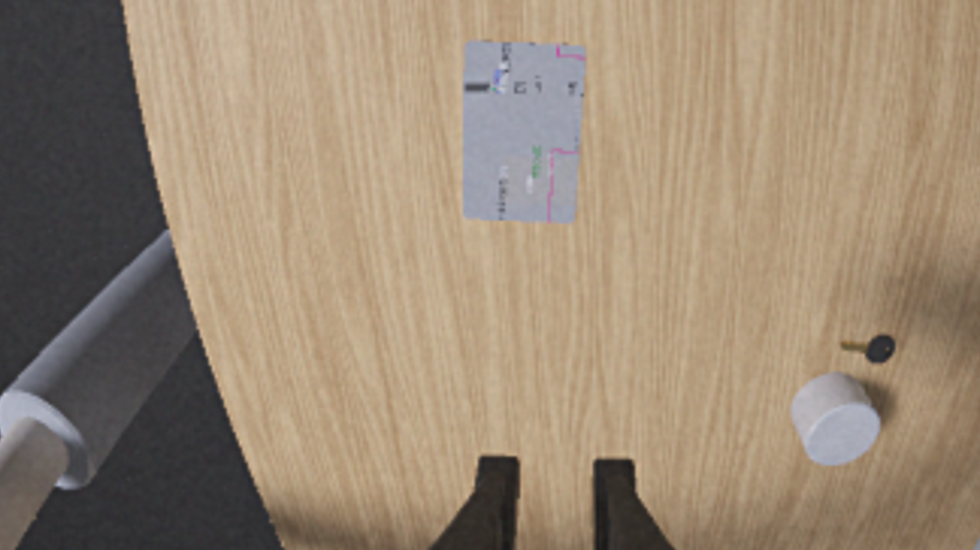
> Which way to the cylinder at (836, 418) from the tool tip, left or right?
Right.
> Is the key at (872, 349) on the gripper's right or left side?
Right.
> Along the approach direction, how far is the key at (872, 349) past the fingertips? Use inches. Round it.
8 inches.
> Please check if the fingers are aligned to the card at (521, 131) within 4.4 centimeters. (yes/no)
Yes.
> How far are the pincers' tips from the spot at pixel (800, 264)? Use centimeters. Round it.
25 centimeters.
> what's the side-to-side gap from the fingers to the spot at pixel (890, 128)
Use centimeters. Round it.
Right 16 centimeters.
